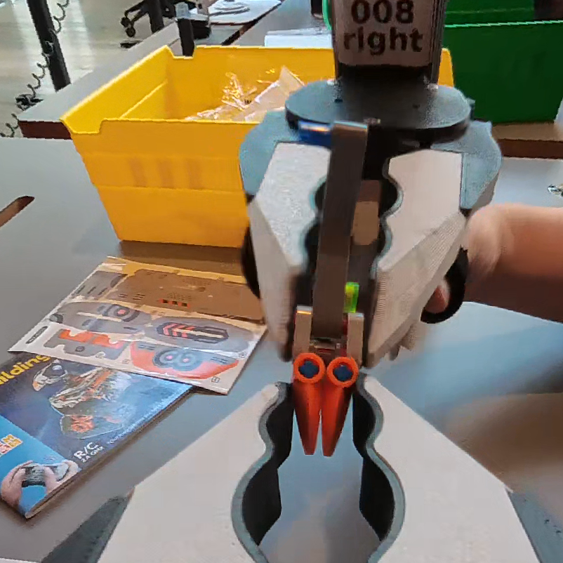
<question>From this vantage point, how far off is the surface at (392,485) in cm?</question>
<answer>9.0</answer>
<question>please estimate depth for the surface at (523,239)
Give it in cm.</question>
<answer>31.1</answer>
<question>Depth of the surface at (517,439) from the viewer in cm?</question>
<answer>30.0</answer>
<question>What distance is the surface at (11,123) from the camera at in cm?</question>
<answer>325.1</answer>
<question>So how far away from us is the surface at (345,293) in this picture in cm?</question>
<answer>14.1</answer>
